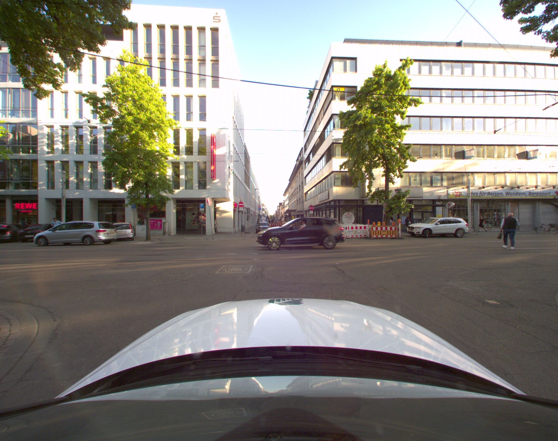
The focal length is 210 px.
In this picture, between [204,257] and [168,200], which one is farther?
[168,200]

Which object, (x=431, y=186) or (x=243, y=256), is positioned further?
(x=431, y=186)

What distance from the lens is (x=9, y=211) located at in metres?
20.8

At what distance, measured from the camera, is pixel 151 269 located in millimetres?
6516

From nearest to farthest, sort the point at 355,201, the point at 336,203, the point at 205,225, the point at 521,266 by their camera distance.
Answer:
the point at 521,266 < the point at 336,203 < the point at 205,225 < the point at 355,201

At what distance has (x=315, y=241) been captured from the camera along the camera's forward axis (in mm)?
10998

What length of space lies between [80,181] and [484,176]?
43.2 metres

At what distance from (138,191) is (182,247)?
9481mm

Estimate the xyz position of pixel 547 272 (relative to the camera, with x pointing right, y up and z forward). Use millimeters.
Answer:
(7503, -1478, 5916)

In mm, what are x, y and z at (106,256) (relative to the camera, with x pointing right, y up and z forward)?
(-7679, -1618, 9087)

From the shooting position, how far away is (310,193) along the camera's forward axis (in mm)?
36326

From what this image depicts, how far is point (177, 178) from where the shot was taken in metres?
23.0

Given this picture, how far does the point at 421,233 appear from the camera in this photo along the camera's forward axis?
17.8 metres

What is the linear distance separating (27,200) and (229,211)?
2280 centimetres

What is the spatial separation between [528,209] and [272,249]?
3227cm

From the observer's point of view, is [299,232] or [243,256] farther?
[299,232]

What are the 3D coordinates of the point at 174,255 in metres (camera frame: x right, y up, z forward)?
(-4.81, -1.61, 9.31)

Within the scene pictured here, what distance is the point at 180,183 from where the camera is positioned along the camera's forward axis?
21.2 metres

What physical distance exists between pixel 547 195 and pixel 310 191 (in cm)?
2811

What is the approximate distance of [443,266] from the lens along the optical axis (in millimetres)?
6775

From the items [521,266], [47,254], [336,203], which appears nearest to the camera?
[521,266]

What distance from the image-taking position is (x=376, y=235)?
17.1 meters

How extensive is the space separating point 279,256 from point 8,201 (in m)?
29.9
